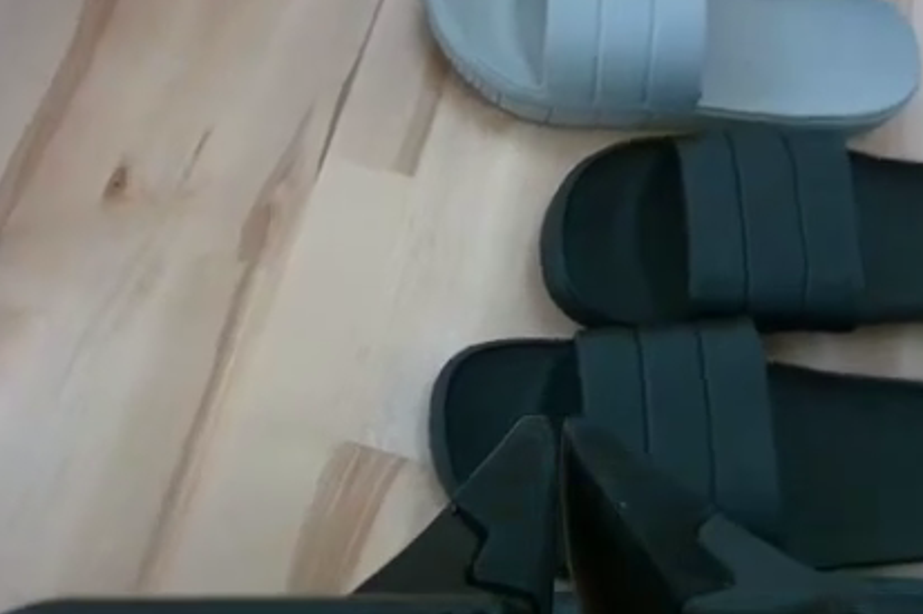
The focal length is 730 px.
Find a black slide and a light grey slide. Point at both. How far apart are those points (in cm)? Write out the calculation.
Black slide: pixel (783, 228), depth ≈ 30.2 cm
Light grey slide: pixel (604, 32), depth ≈ 32.2 cm
Offset across the image ≈ 11.5 cm
Depth offset = 32.2 - 30.2 = 2.0 cm
Distance = sqrt(offset across the image^2 + depth offset^2) = sqrt(11.5^2 + 2.0^2) = 11.7 cm
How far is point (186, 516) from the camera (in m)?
0.29
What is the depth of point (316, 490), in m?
0.30
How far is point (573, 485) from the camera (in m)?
0.09
